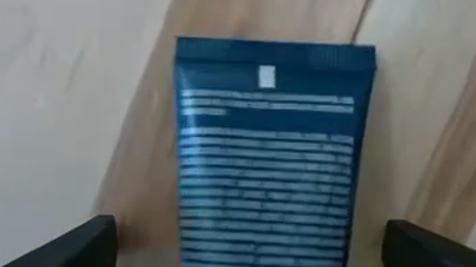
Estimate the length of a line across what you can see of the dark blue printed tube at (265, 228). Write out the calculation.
Physical span ≈ 3.6 cm
Opposite edges: (180, 225), (350, 232)
Apparent span = √((350 − 180)² + (232 − 225)²) = 170 px
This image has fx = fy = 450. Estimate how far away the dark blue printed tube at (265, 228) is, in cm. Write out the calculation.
Depth = focal length × physical span / apparent span = 450 × 3.6 / 170 = 9.5 cm
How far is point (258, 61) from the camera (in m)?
0.100
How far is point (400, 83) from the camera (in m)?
0.105
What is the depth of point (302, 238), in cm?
9.1
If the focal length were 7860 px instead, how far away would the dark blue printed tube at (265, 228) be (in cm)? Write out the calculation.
Depth = focal length × physical span / apparent span = 7860 × 3.6 / 170 = 166.4 cm
